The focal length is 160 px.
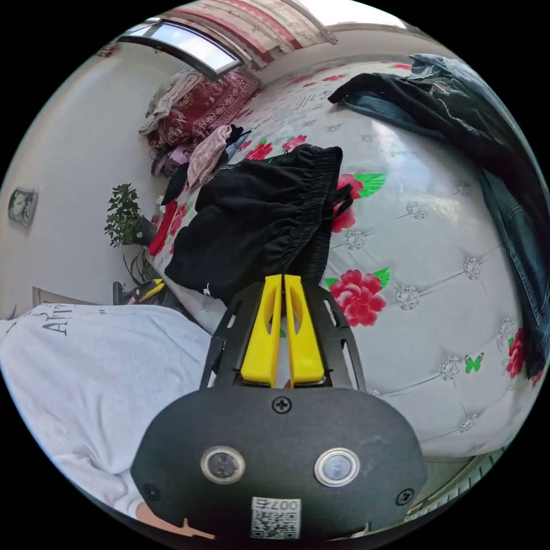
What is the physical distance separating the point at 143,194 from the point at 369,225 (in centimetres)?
177.6

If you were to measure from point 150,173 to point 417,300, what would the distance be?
1.900 meters

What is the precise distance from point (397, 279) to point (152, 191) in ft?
6.012

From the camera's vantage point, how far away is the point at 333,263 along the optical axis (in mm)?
243

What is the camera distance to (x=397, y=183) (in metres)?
0.203

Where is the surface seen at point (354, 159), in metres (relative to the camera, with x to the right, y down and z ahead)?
(0.167, -0.256, 0.260)

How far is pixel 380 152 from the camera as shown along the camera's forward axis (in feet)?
0.751

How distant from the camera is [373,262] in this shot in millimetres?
209

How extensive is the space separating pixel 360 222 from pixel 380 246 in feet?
0.175

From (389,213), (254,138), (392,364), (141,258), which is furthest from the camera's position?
(141,258)

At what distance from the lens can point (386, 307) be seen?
0.187 meters

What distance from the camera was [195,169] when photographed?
2.185 feet

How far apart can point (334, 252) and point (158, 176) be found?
5.681 feet

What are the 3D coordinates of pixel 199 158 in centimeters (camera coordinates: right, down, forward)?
(-39.2, -62.6, 63.5)

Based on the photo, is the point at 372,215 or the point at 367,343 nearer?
the point at 367,343

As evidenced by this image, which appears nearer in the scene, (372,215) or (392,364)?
(392,364)

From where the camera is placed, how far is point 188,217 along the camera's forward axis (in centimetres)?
66.1

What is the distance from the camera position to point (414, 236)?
0.588 feet

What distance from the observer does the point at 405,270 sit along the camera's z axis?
0.592ft

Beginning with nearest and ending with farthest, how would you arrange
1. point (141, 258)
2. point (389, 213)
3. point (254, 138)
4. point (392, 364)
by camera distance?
point (392, 364) → point (389, 213) → point (254, 138) → point (141, 258)

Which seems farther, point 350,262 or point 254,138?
point 254,138

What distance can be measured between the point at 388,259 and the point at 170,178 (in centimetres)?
171.1

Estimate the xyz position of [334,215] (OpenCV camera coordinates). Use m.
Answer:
(0.100, -0.112, 0.252)
